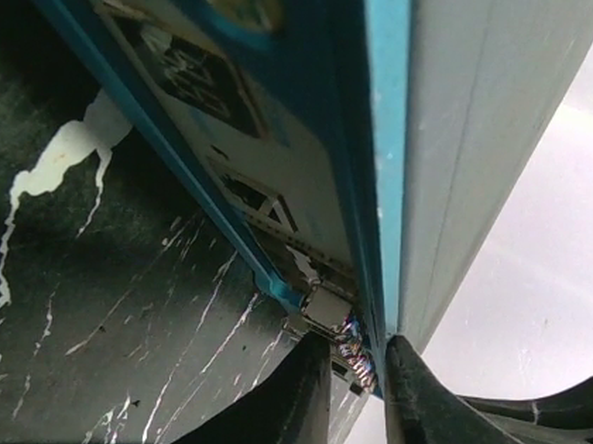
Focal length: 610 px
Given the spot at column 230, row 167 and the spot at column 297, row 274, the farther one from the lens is the spot at column 297, row 274.
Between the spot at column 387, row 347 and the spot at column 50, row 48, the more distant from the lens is the spot at column 387, row 347.
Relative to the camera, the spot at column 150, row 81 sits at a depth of 76 mm.
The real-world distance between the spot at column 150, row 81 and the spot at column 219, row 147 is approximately 13 mm.
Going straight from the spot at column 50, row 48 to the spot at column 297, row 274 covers 83 mm.
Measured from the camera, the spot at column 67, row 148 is 83 mm away.
